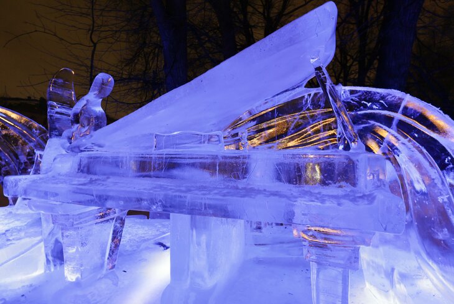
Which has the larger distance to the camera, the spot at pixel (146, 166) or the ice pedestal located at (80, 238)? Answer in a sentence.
Checking the spot at pixel (146, 166) against the ice pedestal located at (80, 238), the farther from the camera turns out to be the ice pedestal located at (80, 238).
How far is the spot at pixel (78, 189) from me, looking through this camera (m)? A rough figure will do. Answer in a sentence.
The z-distance from the camera to the spot at pixel (78, 189) is 1.3 m.
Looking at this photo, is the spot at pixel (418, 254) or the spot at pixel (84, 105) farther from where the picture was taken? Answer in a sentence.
Out of the spot at pixel (418, 254) and the spot at pixel (84, 105), the one further from the camera is the spot at pixel (84, 105).
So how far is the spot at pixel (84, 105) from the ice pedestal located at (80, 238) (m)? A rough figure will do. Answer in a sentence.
The spot at pixel (84, 105) and the ice pedestal located at (80, 238) sit about 0.5 m from each other.
